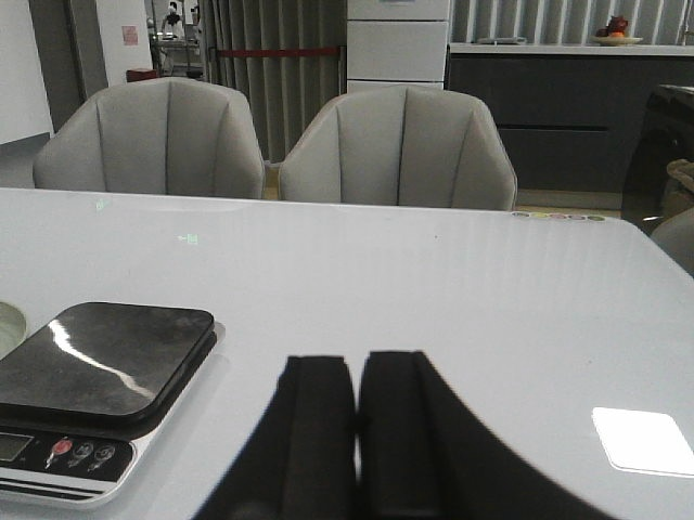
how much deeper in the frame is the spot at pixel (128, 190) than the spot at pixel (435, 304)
65.0 centimetres

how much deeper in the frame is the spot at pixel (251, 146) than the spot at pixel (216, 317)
58.5 centimetres

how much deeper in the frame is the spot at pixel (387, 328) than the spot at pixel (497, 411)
11.1 centimetres

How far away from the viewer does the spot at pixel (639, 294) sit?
59.1 centimetres

